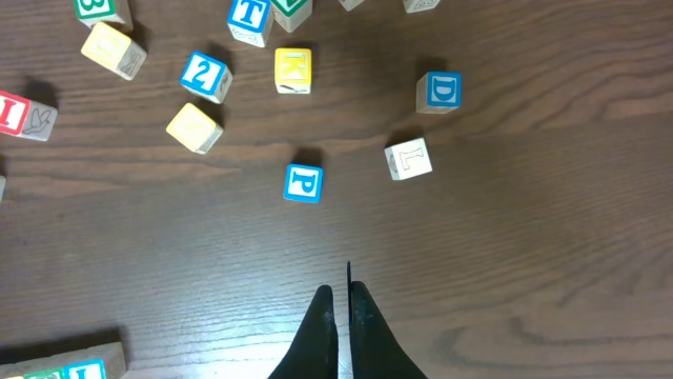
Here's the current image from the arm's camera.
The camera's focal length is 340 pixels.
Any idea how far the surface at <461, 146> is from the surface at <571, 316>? 20.8 cm
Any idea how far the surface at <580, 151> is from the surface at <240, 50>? 35.2 cm
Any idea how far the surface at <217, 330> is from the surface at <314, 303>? 27.3 cm
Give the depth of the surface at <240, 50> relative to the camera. 31.4 cm
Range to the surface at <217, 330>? 31.3 cm
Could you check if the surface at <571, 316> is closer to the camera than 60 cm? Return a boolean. true
